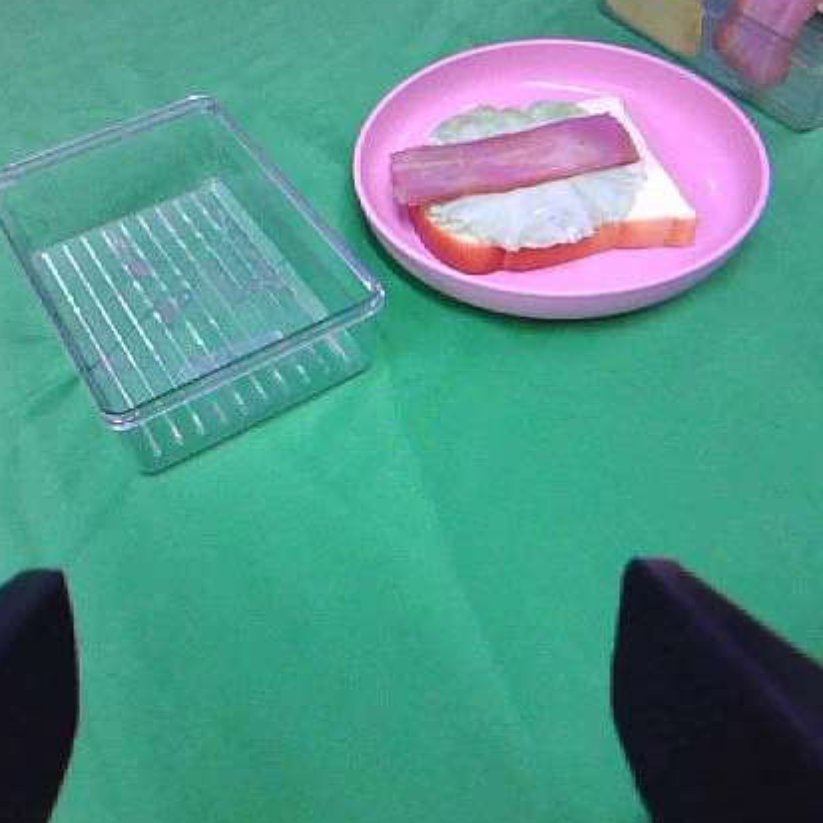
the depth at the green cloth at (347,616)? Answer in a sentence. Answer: The depth of the green cloth is 38.7 cm.
